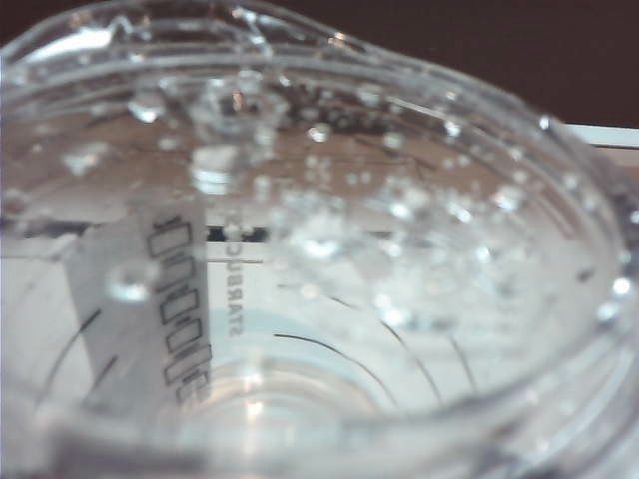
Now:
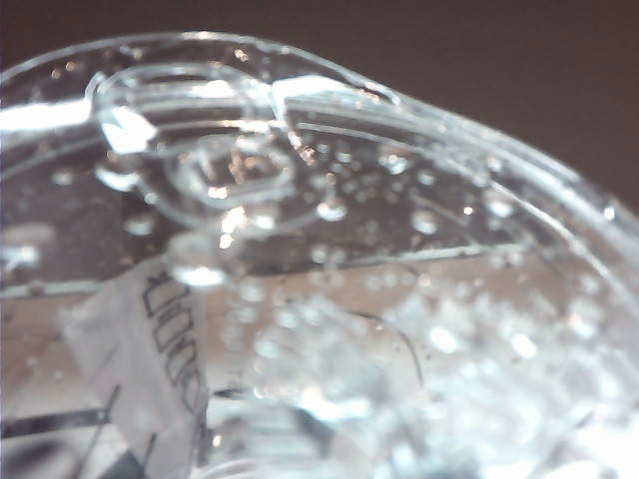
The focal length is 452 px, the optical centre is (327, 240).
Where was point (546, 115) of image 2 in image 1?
out of view
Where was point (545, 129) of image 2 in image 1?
out of view
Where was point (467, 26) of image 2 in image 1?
out of view
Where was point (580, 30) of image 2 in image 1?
out of view
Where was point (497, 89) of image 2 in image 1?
out of view
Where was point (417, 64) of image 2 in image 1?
out of view
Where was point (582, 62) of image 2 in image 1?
out of view
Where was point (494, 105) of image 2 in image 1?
out of view
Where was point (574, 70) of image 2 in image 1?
out of view
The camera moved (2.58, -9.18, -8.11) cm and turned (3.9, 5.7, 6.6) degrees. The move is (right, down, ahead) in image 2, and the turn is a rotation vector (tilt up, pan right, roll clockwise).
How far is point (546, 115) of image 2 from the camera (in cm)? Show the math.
In image 1: out of view, so can't triangulate
Depth by eye ≈ 39.8 cm
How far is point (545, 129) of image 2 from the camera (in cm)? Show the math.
In image 1: out of view, so can't triangulate
Depth by eye ≈ 40.6 cm
